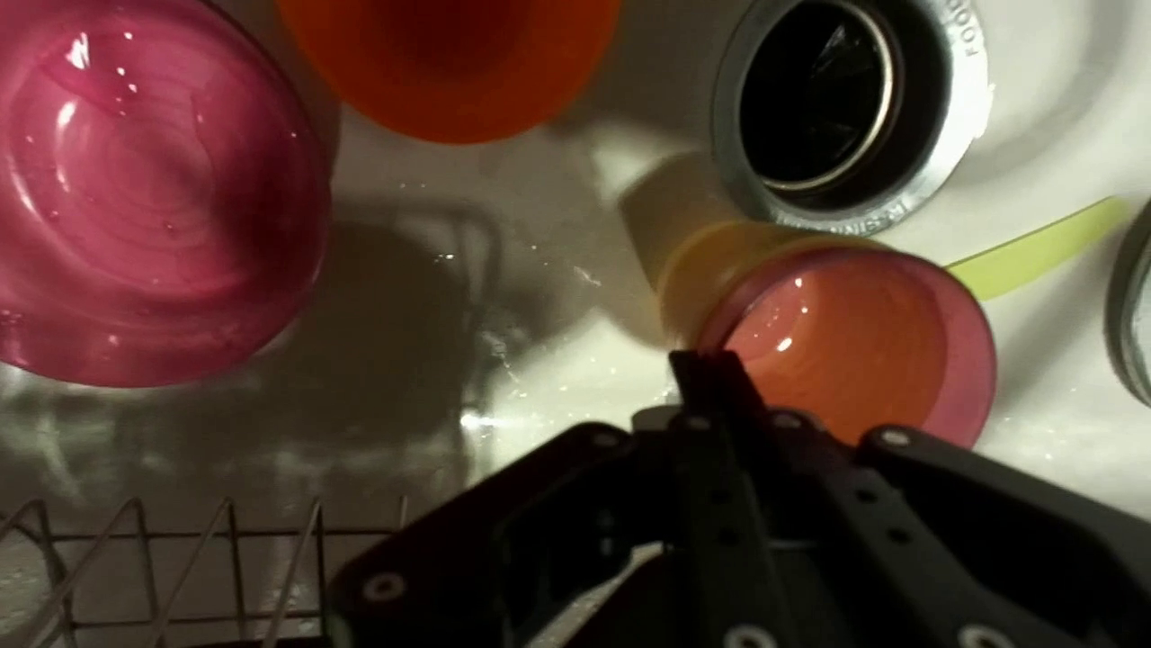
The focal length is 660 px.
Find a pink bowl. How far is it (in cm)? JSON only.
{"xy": [165, 201], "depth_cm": 22.3}
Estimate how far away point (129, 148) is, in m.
0.216
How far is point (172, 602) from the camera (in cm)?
25.5
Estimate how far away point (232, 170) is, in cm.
22.3
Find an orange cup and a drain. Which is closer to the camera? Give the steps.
Orange cup: at (852, 327), depth ≈ 21.1 cm
Drain: at (852, 106), depth ≈ 27.5 cm
Comparison: 21.1 < 27.5
Answer: orange cup
